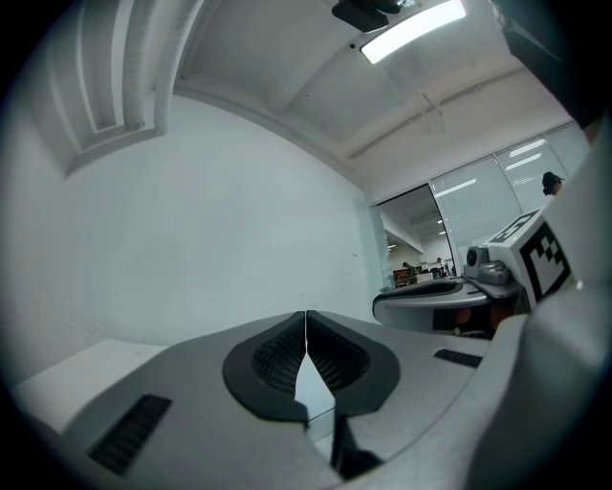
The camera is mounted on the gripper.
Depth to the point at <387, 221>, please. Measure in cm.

251.2 cm

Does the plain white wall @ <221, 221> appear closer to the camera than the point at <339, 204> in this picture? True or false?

true

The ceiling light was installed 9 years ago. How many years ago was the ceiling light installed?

9 years ago

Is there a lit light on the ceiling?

Yes, a long bright light is on overhead.

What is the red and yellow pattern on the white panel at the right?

The pattern is black and white, not red and yellow.

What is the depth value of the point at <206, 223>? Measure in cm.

66.4 cm

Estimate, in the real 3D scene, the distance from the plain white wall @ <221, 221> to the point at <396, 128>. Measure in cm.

237.3 cm

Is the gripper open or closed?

Closed, with the fingertips touching.

